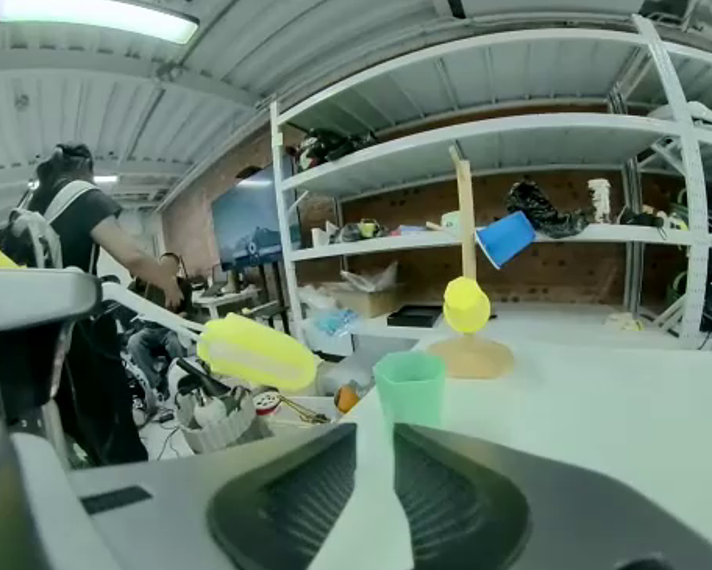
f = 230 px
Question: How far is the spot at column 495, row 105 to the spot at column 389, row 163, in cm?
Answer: 85.4 centimeters.

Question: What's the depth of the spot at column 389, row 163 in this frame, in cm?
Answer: 114.8 centimeters.

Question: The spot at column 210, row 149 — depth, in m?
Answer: 3.059 meters.

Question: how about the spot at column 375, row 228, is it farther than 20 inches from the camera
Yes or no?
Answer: Yes.

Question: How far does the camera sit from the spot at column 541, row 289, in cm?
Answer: 125.5 centimeters.

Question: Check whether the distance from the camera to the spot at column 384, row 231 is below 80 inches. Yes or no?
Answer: Yes.

